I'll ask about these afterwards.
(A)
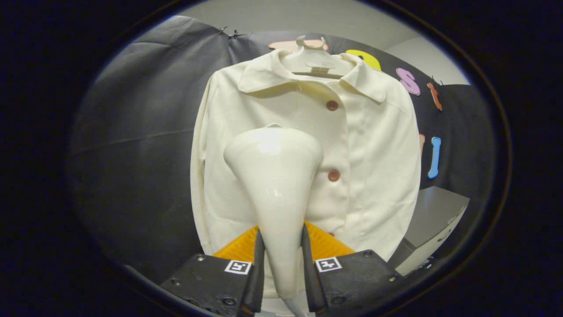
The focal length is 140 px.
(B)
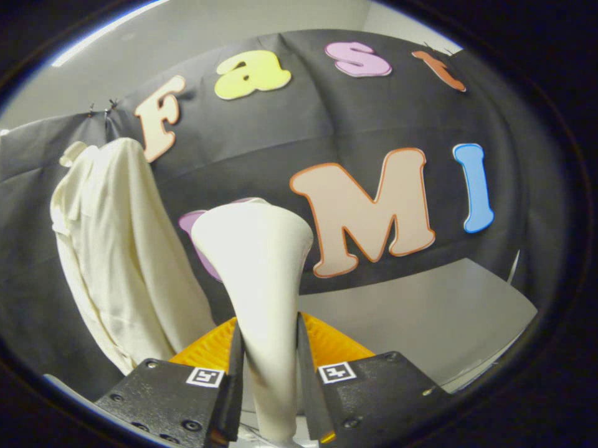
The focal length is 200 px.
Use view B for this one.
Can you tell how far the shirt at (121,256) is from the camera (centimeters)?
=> 16.8
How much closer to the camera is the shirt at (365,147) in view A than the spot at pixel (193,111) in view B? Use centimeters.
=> 30.5
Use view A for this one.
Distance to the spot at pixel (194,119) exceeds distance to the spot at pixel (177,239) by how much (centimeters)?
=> 9.4
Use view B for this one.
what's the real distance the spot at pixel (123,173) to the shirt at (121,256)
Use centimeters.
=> 11.8
